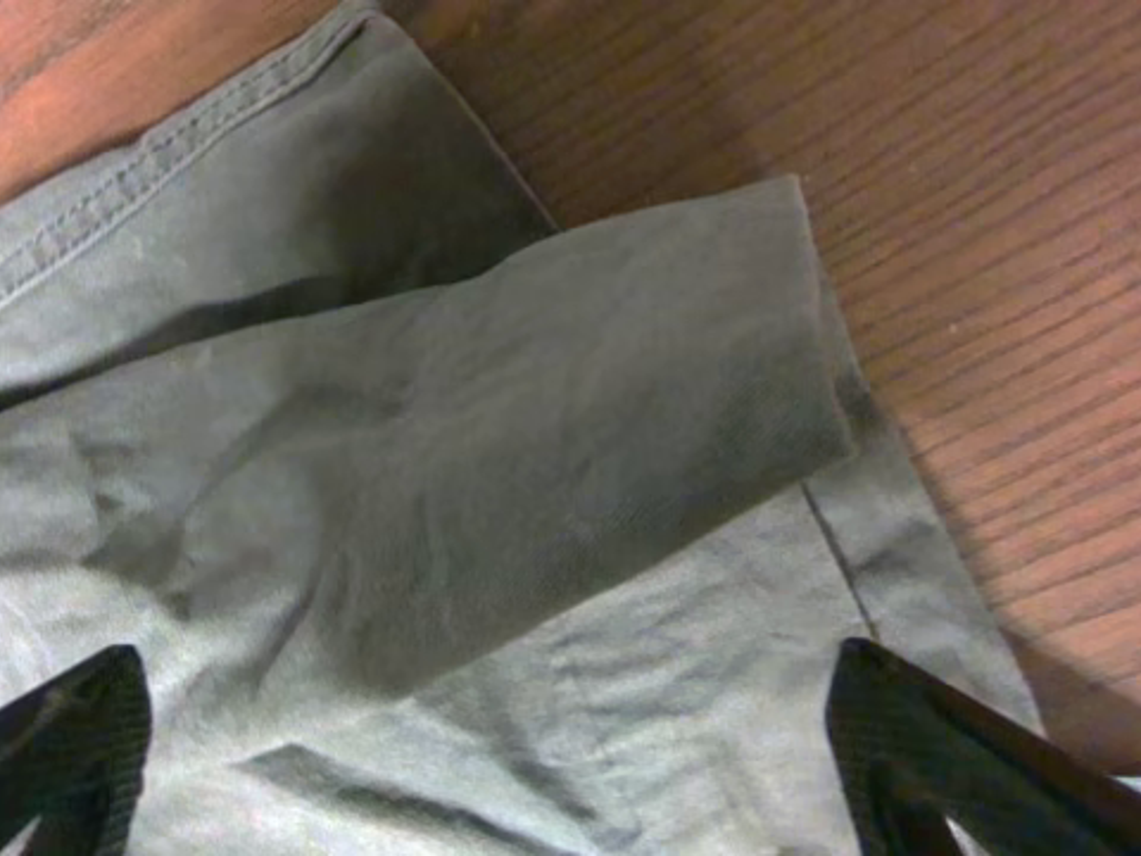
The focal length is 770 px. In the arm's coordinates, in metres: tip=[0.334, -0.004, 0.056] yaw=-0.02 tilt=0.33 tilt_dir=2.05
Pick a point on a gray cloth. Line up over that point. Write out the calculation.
Gray cloth: at (486, 524)
Going straight down, the gripper lands at: (531, 561)
Error right in the image ≈ -0.009 m
Error up in the image ≈ 0.007 m
Image right, in the arm's axes = (cos(yaw), sin(yaw)) = (cos(-0.02), sin(-0.02)) = (1.000, -0.020)
Image up, in the arm's axes = (-sin(yaw), cos(yaw)) = (0.020, 1.000)
Move = error right × image right + error up × image up = -0.009 × (1.000, -0.020) + 0.007 × (0.020, 1.000) = (-0.009, 0.007) m
New position = tip + move = (0.334, -0.004) + (-0.009, 0.007) = (0.325, 0.003) m
Length of the move = √((-0.009)² + 0.007²) = 0.011 m
Lined up to begin with (within 0.02 m)? 0.011 < 0.02, so yes
